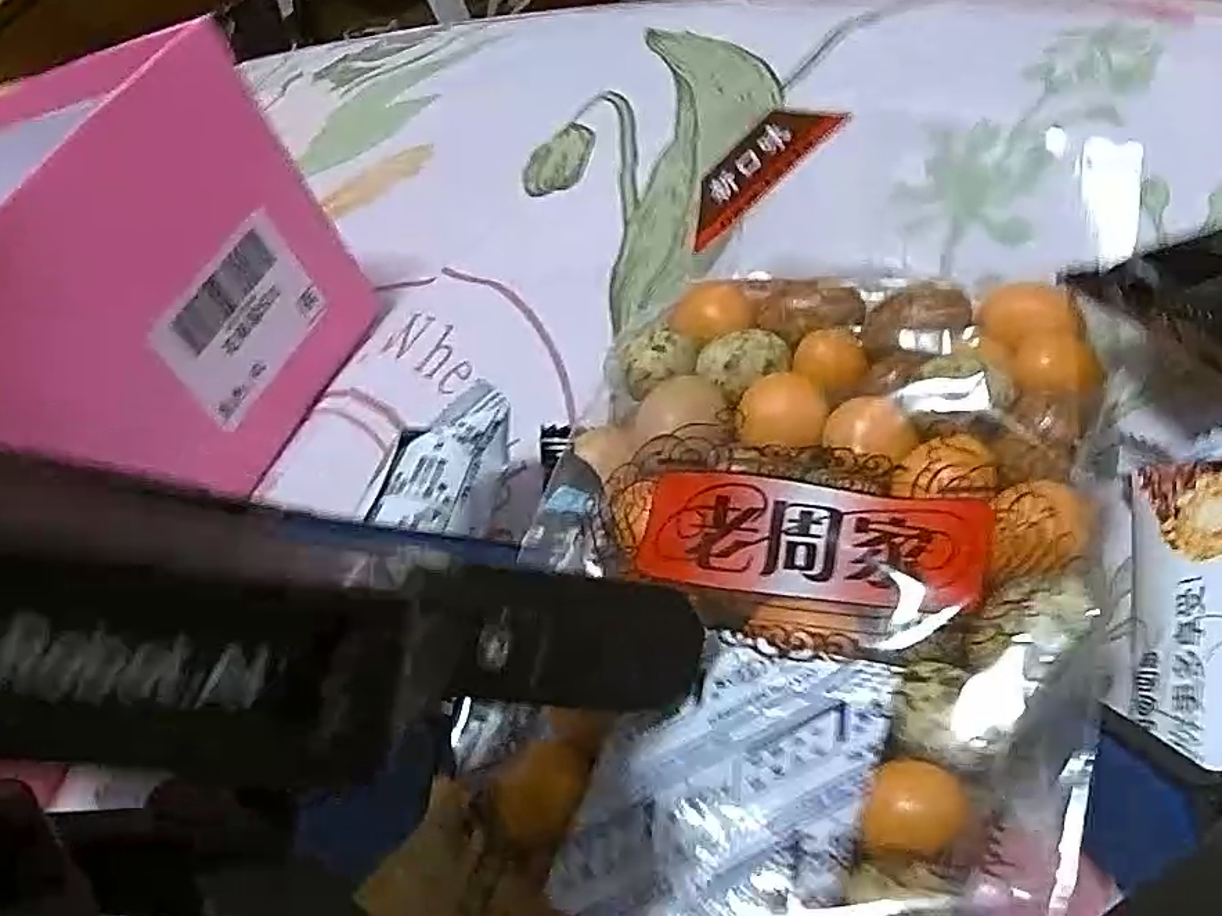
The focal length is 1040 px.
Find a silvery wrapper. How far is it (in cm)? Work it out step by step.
Position in the image: (717, 826)
Opposite edges: (598, 762), (857, 831)
Apparent size = √((857 − 598)² + (831 − 762)²) = 268 px
Physical size ≈ 3.8 cm
Depth = focal length × physical size / apparent size = 1040 × 3.8 / 268 = 14.7 cm
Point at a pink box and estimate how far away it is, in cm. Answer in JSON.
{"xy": [101, 270], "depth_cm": 21.3}
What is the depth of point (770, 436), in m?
0.172
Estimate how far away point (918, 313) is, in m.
0.187
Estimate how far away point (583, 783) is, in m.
0.147
